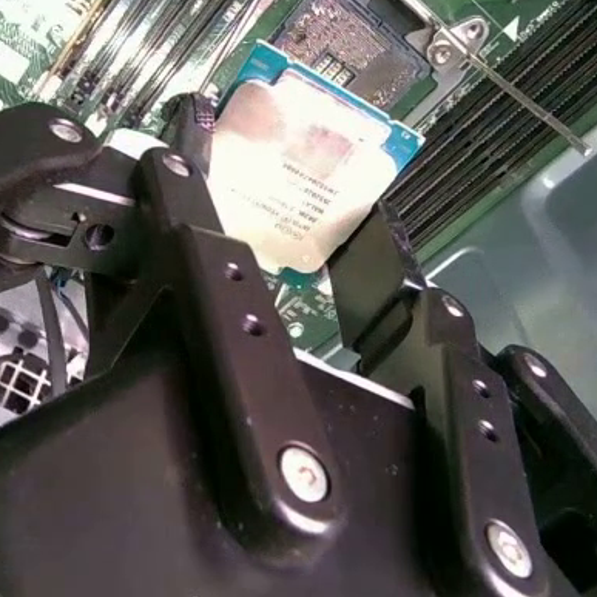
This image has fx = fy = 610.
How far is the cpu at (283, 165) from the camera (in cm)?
15.3
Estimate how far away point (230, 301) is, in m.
0.082
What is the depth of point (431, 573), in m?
0.070
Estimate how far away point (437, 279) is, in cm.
26.0
